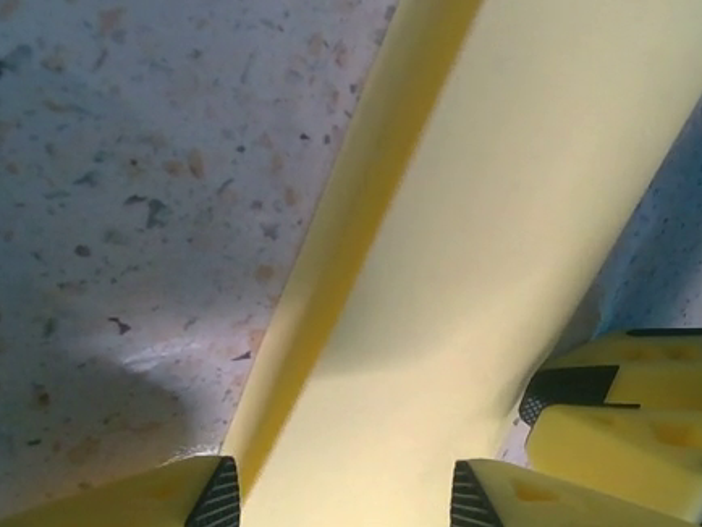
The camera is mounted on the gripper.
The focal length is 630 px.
1. What's the camera's distance to point (114, 152)?
Its depth is about 7 centimeters.
2. distance camera point (167, 506)
7 centimeters from the camera.
3. What's the depth of point (355, 183) in this frame?
9 centimeters or so.
